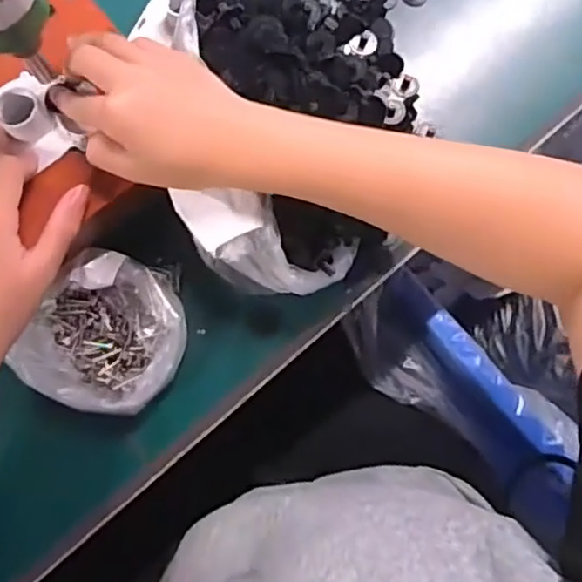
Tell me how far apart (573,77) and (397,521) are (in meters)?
0.355

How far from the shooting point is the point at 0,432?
0.418 meters

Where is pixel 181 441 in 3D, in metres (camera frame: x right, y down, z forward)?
(-0.072, 0.091, 0.435)

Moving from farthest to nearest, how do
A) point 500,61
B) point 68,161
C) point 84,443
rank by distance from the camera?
point 500,61, point 84,443, point 68,161

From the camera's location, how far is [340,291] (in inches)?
17.76

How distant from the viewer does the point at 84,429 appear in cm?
42.6

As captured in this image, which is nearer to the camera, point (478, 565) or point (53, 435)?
point (478, 565)

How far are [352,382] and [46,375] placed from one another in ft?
1.014

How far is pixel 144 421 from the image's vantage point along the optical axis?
433 mm

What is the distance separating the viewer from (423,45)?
48.3 cm

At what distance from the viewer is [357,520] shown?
1.042 feet

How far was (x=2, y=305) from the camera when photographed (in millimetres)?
347

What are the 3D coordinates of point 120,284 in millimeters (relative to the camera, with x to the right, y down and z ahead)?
(-113, -7, 425)

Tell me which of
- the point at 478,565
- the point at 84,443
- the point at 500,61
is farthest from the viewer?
the point at 500,61

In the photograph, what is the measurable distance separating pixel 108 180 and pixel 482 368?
371 mm

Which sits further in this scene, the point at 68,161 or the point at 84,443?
the point at 84,443

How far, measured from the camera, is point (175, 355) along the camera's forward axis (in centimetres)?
41.5

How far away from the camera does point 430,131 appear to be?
18.20 inches

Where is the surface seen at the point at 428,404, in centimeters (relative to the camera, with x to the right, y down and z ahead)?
(12.2, 9.6, 63.0)

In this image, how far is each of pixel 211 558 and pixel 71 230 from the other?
215 mm

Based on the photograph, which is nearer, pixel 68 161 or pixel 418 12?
pixel 68 161

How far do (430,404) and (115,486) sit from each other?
1.021 ft

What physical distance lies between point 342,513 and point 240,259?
14.3 cm
